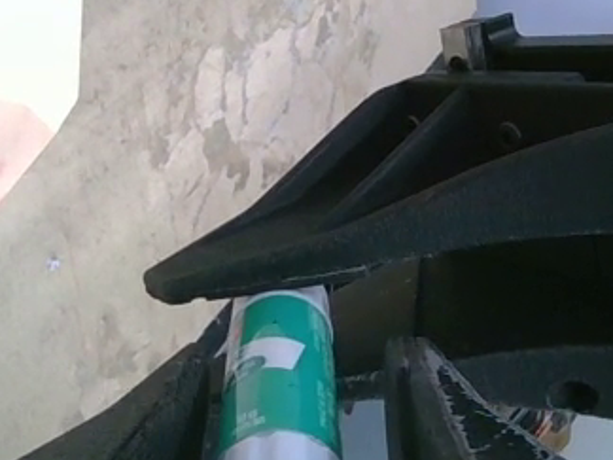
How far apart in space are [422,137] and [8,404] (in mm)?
243

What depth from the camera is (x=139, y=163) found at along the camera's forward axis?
1.284 feet

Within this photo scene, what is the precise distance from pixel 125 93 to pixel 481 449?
31.6cm

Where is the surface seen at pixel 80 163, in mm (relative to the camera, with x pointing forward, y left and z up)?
(358, 97, 29)

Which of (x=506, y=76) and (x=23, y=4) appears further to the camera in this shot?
(x=23, y=4)

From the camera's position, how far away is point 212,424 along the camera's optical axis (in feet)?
0.390

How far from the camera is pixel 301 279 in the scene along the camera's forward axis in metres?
0.155

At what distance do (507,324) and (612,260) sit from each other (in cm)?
2.5

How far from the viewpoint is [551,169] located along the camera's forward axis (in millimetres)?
140

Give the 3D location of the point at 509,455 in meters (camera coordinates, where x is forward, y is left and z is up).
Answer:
(0.090, -0.023, -0.025)

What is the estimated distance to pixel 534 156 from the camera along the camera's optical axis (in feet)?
0.461

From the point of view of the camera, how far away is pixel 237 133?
45.5cm

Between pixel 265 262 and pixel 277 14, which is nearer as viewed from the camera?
pixel 265 262

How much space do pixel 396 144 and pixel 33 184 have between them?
0.199 meters

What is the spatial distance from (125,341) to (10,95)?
13.4 centimetres

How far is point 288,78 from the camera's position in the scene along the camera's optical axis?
0.492 m

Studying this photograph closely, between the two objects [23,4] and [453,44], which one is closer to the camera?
[453,44]

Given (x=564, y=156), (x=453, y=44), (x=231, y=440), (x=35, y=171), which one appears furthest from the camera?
(x=35, y=171)

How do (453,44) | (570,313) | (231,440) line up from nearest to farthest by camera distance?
(231,440), (570,313), (453,44)

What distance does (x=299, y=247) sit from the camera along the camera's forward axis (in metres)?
0.155

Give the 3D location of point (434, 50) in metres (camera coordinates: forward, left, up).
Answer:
(0.682, -0.109, 0.152)

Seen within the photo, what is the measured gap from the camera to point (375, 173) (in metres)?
0.167

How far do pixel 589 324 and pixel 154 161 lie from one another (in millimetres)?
281
